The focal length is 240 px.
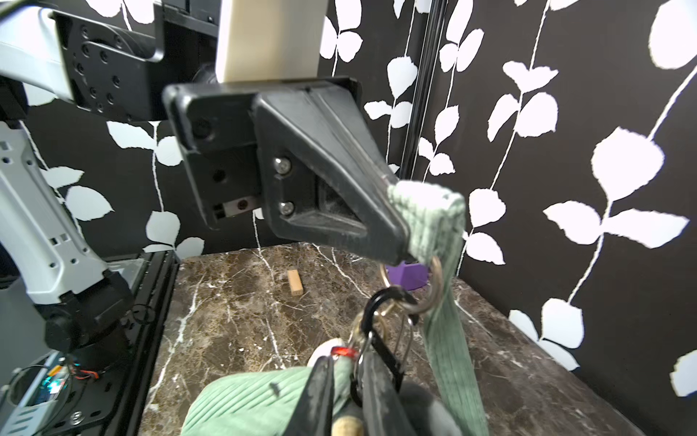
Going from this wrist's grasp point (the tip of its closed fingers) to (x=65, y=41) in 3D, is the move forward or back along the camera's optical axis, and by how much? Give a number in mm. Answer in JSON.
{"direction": "forward", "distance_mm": 47}

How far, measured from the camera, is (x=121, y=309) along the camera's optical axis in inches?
14.30

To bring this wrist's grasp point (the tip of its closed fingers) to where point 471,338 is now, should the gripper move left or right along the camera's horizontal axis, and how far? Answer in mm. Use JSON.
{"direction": "right", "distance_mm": 262}

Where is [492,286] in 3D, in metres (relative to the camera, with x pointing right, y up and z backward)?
(0.363, -0.144, -0.604)

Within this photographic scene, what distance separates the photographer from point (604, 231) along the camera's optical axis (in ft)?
1.333

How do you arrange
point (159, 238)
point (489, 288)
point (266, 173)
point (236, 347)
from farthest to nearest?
point (159, 238) > point (489, 288) > point (236, 347) > point (266, 173)

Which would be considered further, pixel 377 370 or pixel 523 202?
pixel 523 202

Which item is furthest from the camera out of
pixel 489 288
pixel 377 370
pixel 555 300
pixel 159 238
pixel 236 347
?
pixel 159 238

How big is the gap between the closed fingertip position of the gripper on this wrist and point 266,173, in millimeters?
80

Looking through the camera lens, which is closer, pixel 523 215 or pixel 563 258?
pixel 563 258

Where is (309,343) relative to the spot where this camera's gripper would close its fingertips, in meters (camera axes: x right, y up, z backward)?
(-0.069, -0.159, -0.365)

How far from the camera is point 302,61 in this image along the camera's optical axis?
0.114 metres

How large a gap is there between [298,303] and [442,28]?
0.761 m

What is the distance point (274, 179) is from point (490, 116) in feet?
2.053

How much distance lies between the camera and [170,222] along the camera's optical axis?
2.113 ft

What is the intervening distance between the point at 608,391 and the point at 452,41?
76.7 cm

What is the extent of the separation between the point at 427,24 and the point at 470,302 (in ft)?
2.274

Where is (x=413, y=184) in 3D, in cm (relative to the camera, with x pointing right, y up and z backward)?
(2.0, 1.1, -7.3)

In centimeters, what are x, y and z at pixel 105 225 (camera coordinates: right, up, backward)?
(-58.4, -0.2, -59.2)

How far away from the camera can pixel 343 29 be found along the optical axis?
0.598 m

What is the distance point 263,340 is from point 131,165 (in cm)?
48.8

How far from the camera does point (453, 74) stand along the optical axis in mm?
644

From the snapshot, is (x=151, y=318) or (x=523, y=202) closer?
(x=151, y=318)

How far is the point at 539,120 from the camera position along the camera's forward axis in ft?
1.561

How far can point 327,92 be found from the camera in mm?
102

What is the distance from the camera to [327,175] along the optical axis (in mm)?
84

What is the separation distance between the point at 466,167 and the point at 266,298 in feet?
1.906
